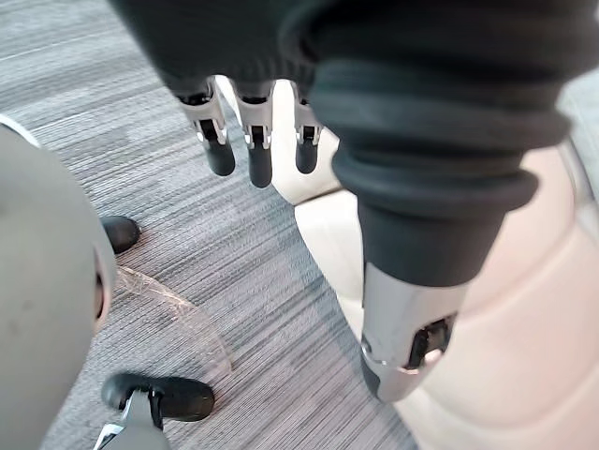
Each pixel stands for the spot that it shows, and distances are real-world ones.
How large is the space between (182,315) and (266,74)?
1.800 ft

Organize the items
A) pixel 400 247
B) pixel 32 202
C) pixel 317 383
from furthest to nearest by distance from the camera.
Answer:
pixel 317 383, pixel 32 202, pixel 400 247

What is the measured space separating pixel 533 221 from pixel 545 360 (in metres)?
0.17

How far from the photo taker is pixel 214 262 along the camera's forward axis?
1.867 ft

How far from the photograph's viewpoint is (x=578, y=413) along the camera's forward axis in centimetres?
36.1

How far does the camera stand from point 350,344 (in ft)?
2.16

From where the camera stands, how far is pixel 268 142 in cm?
16.6

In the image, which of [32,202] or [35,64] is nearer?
[32,202]

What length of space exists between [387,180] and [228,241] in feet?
1.83

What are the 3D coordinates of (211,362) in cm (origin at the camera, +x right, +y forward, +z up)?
(-18.0, 54.3, -24.9)

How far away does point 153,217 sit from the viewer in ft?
1.75

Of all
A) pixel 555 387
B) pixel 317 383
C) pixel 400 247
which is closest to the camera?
pixel 400 247

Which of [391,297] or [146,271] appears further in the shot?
[146,271]

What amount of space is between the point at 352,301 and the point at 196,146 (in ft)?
1.46

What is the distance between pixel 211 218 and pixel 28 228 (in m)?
0.41

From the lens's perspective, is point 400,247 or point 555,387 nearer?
point 400,247

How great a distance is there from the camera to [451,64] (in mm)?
44

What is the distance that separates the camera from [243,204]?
60.1cm

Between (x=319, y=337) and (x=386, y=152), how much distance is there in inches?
24.76

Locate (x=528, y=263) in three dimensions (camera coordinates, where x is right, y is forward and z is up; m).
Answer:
(0.241, 0.309, -0.035)

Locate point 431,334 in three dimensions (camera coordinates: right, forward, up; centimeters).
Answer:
(3.3, 7.4, -2.7)

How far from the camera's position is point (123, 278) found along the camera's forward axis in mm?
501

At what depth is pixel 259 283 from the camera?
0.60 m
